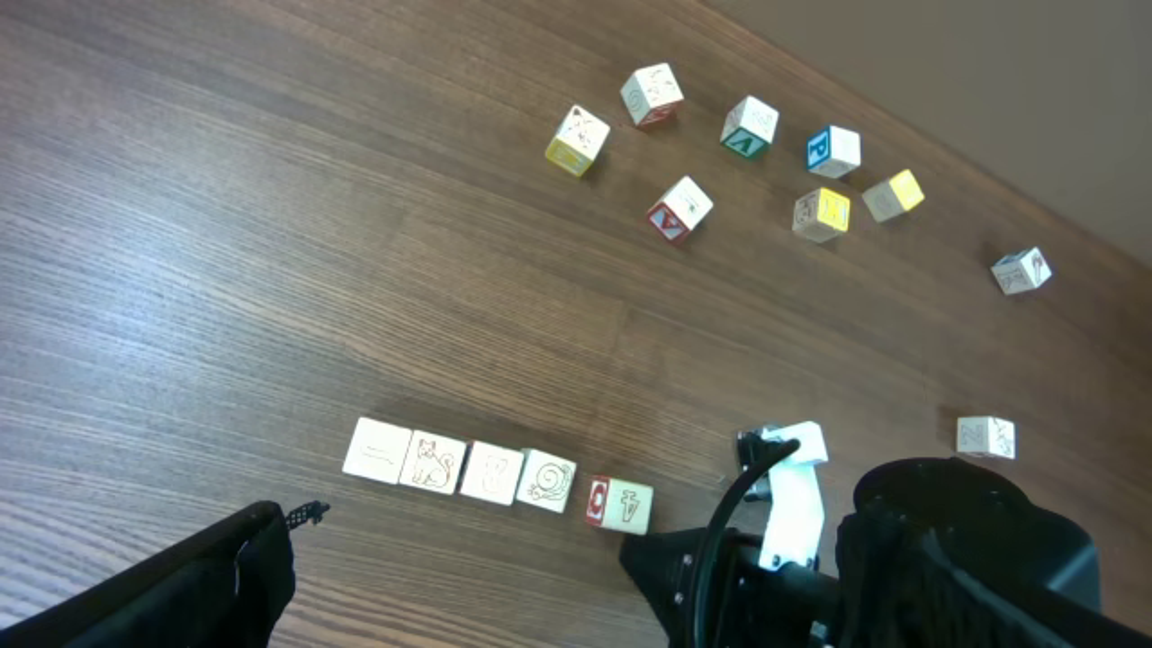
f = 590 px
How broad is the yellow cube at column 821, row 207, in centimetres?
Approximately 4.3 centimetres.
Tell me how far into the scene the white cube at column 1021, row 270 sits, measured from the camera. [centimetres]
52.8 centimetres or so.
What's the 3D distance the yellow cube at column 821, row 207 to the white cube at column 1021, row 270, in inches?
approx 9.1 inches
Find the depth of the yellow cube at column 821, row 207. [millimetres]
About 452 millimetres.
